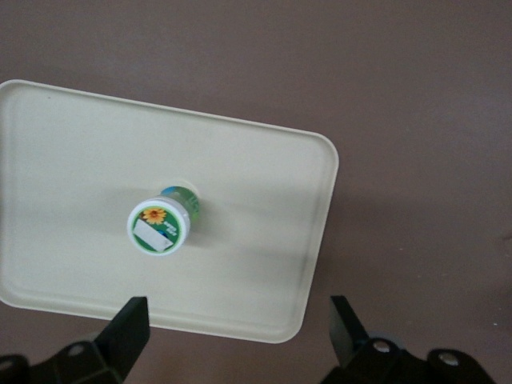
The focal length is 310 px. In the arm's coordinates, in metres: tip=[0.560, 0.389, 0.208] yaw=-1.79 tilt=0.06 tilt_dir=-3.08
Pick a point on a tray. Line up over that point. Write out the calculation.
Tray: at (264, 263)
Where the gripper would land: (249, 203)
Offset right in the picture ≈ 0.017 m
Offset up in the picture ≈ -0.077 m
Picture right, in the arm's axes = (cos(yaw), sin(yaw)) = (cos(-1.79), sin(-1.79)) = (-0.217, -0.976)
Picture up, in the arm's axes = (-sin(yaw), cos(yaw)) = (0.976, -0.217)
Move = offset right · picture right + offset up · picture up = 0.017 · (-0.217, -0.976) + (-0.077) · (0.976, -0.217) = (-0.079, 0.000) m
Goal = tip + move = (0.560, 0.389) + (-0.079, 0.000) = (0.481, 0.389) m
Distance to move = √((-0.079)² + 0.000²) = 0.079 m
Lined up before the move (within 0.02 m)? 0.079 ≥ 0.02, so no
